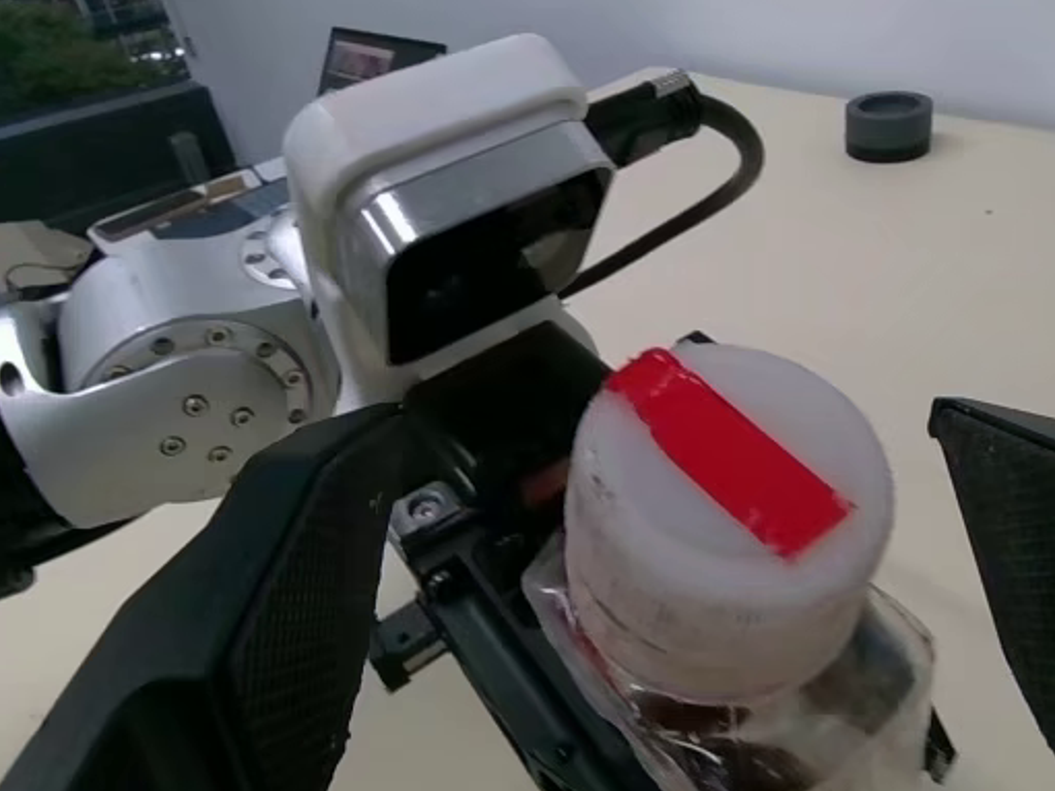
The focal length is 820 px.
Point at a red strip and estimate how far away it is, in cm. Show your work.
Position in the image: (758, 484)
Edge pixels: (621, 368), (822, 536)
Apparent size = √((822 − 621)² + (536 − 368)²) = 262 px
Actual size ≈ 3.6 cm
Depth = focal length × actual size / apparent size = 820 × 3.6 / 262 = 11.3 cm
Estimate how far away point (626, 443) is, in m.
0.113
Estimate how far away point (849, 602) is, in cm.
11.0
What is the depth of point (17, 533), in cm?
21.1
